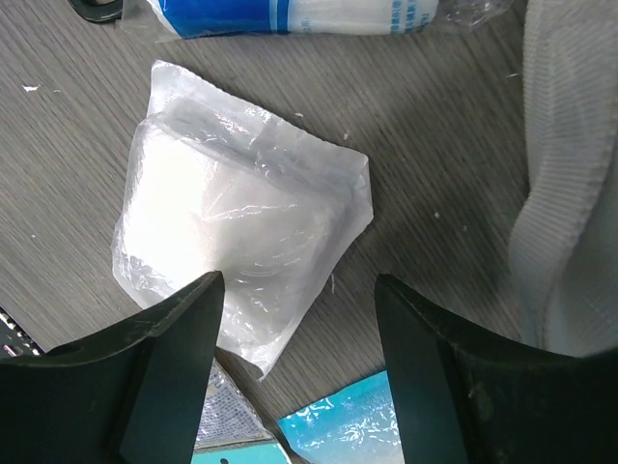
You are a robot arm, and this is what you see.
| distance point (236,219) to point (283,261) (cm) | 2 |
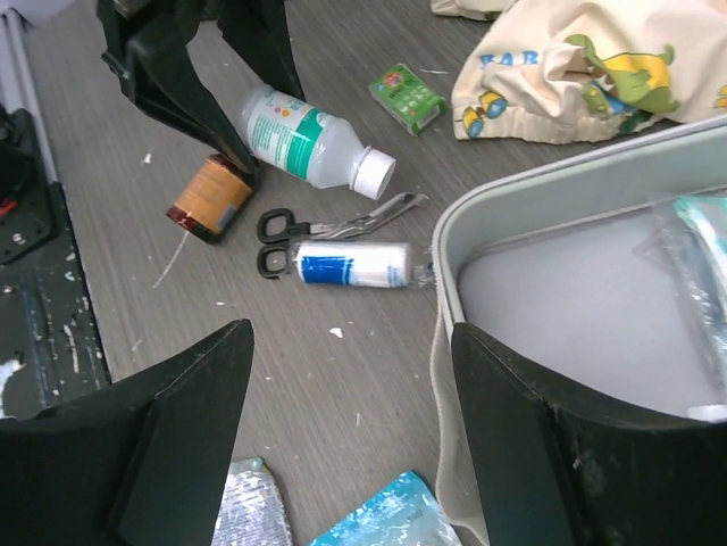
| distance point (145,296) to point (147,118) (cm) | 20 |
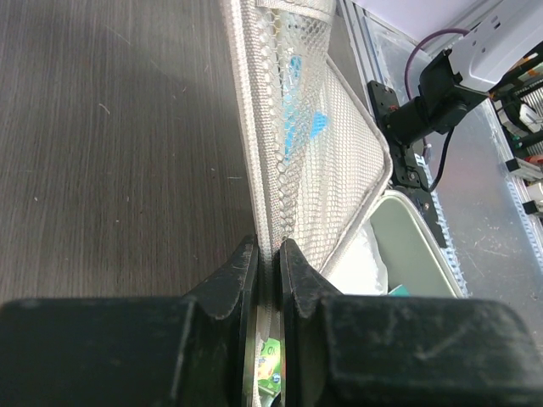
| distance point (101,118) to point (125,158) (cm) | 4 |
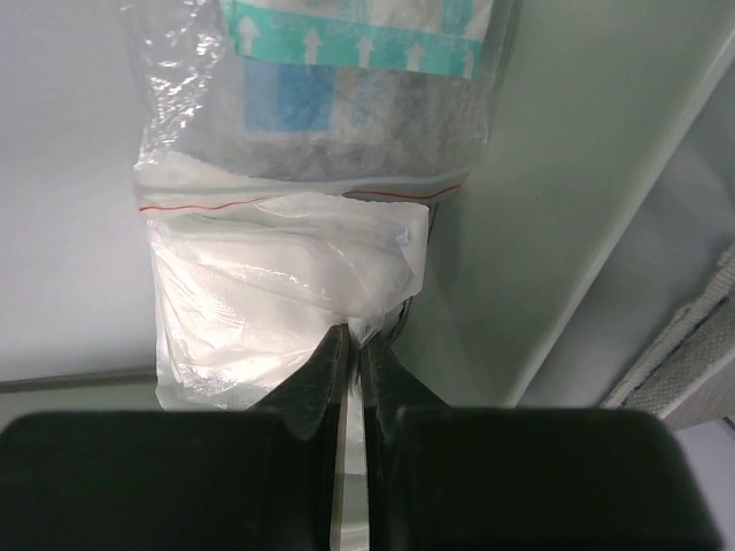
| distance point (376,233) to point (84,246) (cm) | 9 |
